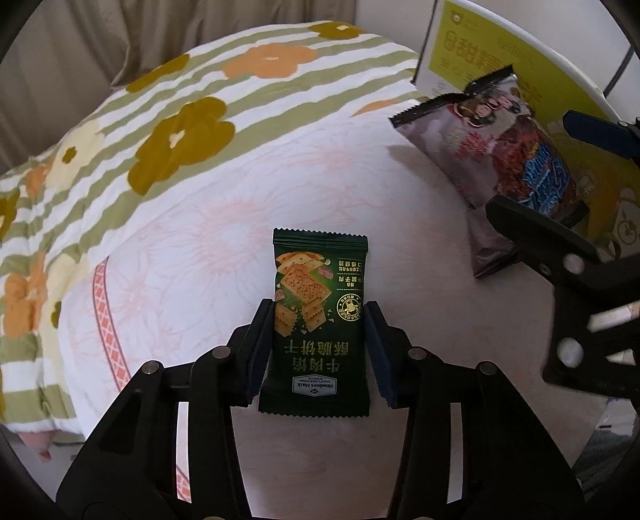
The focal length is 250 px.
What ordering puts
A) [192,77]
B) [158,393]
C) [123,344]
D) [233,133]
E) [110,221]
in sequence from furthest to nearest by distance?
[192,77], [233,133], [110,221], [123,344], [158,393]

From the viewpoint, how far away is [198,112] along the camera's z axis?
488 mm

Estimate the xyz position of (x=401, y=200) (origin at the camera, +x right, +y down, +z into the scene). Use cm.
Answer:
(5.6, -3.1, 16.1)

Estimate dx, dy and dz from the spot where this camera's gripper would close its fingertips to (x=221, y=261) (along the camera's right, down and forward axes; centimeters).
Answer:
(-6.0, -2.5, 1.0)

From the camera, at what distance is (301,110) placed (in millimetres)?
492

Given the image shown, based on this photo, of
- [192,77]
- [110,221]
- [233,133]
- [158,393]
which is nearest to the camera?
[158,393]

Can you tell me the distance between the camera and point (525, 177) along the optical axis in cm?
9.8

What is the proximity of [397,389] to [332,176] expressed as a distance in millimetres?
142

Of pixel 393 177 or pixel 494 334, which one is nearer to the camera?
pixel 494 334

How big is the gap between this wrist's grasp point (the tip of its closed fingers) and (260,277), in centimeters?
3.8

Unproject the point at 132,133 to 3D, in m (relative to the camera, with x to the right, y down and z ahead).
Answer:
(-0.510, -0.306, 0.468)

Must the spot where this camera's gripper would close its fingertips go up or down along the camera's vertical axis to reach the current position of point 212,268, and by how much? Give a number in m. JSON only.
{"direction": "up", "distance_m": 0.021}

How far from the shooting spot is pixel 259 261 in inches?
5.52

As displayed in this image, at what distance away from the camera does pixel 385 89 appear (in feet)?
1.693

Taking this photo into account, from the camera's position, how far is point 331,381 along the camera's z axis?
0.096 m

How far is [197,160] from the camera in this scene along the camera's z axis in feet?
1.380

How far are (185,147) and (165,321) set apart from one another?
1.472ft

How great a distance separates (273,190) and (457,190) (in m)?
0.138

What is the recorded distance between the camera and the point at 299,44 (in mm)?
660

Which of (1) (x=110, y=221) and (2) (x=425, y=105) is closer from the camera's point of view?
(2) (x=425, y=105)

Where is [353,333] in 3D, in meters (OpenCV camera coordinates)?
(0.015, 0.041, 0.109)

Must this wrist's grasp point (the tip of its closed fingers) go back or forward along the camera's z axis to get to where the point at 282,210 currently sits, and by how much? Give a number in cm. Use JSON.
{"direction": "forward", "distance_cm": 2.5}

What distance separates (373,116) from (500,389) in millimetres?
229

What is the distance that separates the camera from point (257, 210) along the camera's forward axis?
0.156m

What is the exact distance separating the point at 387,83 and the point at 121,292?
699 mm

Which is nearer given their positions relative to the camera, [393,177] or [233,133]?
[393,177]
